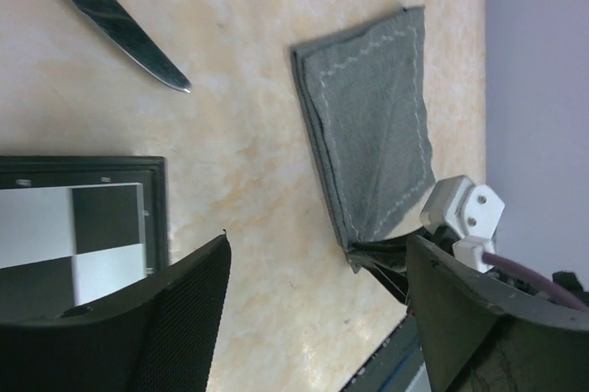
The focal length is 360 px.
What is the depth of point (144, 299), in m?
0.082
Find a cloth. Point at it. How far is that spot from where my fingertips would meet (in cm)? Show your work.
Where the fingertips would meet: at (318, 245), depth ≈ 14.9 cm
Cloth: at (357, 68), depth ≈ 37.9 cm
Ahead = object depth - fingertip depth = 37.9 - 14.9 = 23.0 cm
Right of the fingertips ≈ 4.2 cm
Down from the fingertips ≈ -15.8 cm
Total distance = √(ahead² + right² + down²) = √(23.0² + 4.2² + (-15.8)²) = 28.2 cm
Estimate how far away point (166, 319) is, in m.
0.087
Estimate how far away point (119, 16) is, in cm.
20.3
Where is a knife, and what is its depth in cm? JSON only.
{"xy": [155, 62], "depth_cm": 21.8}
